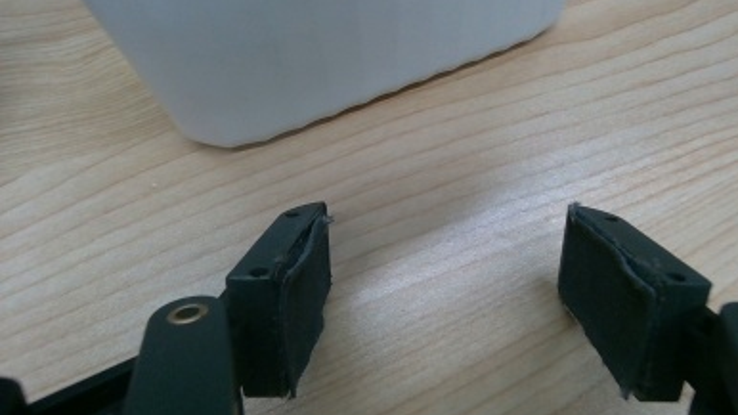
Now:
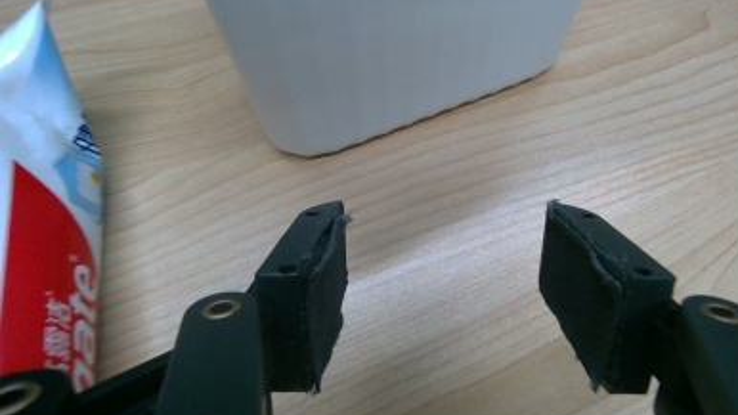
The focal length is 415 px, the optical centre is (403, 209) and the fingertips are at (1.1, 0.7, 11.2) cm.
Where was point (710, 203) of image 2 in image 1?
out of view
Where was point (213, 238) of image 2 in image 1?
[89, 262]
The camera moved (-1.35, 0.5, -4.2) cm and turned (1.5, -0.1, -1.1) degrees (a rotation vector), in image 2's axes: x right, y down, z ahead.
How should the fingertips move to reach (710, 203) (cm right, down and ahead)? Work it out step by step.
Same point in image 1: out of view, so can't triangulate
Depth by eye ≈ 16.1 cm
Right of the camera = (x - centre x) × depth / focal length = (710 - 403) × 16.1 / 415 = 11.9 cm
Down from the camera = (y - centre y) × depth / focal length = (203 - 209) × 16.1 / 415 = -0.2 cm
Offset = (right, down, depth) - fingertips = (11.9, -0.2, 16.1) - (1.1, 0.7, 11.2) = (10.8, -0.9, 4.9) cm
If I closed now, would that point be between the fingertips? no
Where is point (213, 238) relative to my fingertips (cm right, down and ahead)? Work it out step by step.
Same point in image 1: (89, 262)
Lens distortion: small
Without the rotation = (89, 262) rotated by (-1.5, 0.1, 1.1) degrees = (88, 267)
Parallax in x = 88 - 213 = -125 px
Pixels from centre = 88 - 403 = -315 px
Depth = (focal length × move right - pixels from centre × move ahead) / parallax = (415 × (-1.35) - (-315) × (-4.2)) / (-125) = (-560.25 - 1323) / (-125) = -1883.25 / (-125) = 15.1 cm
Right of the camera = (x - centre x) × depth / focal length = (213 - 403) × 15.1 / 415 = -6.9 cm
Down from the camera = (y - centre y) × depth / focal length = (238 - 209) × 15.1 / 415 = 1.1 cm
Offset = (right, down, depth) - fingertips = (-6.9, 1.1, 15.1) - (1.1, 0.7, 11.2) = (-8.0, 0.4, 3.9) cm
If I closed now, would that point be between the fingertips? no
